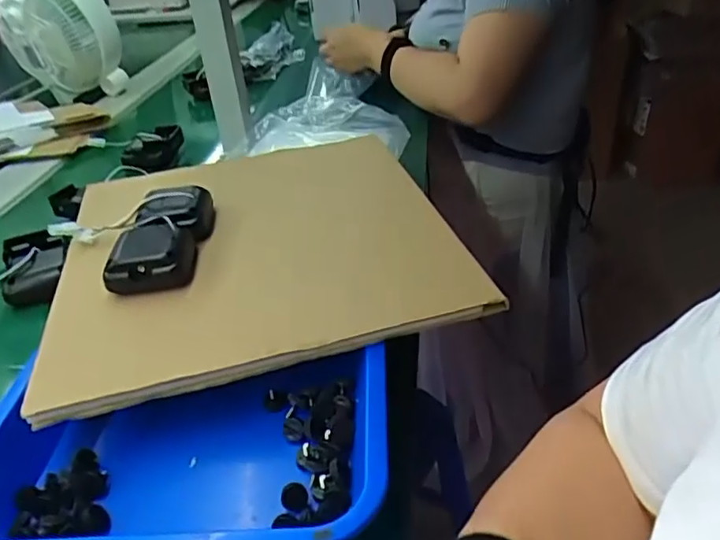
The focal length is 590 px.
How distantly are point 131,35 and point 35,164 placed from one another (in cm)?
135.9

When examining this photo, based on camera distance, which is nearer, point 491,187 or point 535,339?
point 491,187

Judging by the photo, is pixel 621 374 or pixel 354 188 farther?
pixel 354 188

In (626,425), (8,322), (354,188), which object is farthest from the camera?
(354,188)

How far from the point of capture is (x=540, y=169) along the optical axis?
100.1cm

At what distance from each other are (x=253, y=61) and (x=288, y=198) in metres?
0.519

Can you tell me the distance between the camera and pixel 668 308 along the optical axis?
1539 millimetres

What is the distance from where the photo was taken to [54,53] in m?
1.094

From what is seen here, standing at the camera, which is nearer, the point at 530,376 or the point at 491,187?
the point at 491,187

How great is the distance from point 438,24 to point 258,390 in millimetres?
749

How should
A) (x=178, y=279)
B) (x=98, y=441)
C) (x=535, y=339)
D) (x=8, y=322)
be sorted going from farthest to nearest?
(x=535, y=339) > (x=8, y=322) > (x=178, y=279) > (x=98, y=441)

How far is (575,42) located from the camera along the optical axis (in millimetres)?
905

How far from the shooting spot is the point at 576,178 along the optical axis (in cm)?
109.1

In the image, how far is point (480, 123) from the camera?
2.963ft

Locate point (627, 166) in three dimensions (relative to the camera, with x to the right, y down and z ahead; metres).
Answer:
(0.994, -0.385, 2.203)

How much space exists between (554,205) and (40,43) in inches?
37.99

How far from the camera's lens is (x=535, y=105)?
0.912m

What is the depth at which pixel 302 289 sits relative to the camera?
99.5 centimetres

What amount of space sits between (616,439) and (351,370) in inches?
7.17

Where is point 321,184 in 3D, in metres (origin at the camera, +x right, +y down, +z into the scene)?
(-0.052, -0.113, 0.786)

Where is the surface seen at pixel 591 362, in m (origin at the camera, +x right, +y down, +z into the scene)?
(0.539, 0.215, 1.377)

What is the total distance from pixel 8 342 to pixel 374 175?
0.469 m

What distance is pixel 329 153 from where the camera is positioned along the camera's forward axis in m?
0.721
